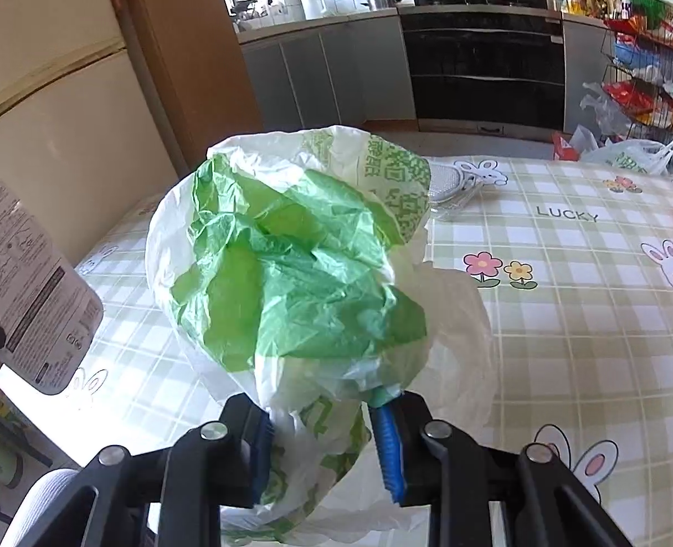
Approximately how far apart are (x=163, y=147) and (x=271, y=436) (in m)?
0.909

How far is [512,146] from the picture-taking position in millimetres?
1641

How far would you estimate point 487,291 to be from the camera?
30.5 centimetres

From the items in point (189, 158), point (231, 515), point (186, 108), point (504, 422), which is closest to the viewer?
point (231, 515)

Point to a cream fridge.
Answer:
(36, 95)

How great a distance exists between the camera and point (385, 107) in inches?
76.75

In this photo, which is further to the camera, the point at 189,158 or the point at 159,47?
the point at 189,158

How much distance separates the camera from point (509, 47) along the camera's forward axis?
135.8cm

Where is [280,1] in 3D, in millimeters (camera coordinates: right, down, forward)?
(-389, -2001, 1887)

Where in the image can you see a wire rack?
(645, 67)

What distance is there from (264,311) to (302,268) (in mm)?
16

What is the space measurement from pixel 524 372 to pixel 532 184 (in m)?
0.319

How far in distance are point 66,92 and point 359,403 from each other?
33.13 inches

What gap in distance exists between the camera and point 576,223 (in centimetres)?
35.2

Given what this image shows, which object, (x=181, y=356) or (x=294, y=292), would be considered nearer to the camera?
(x=294, y=292)

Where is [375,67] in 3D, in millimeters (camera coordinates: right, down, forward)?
(244, -1231, 1771)

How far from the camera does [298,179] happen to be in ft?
0.340

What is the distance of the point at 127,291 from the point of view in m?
0.436

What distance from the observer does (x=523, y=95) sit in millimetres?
1514
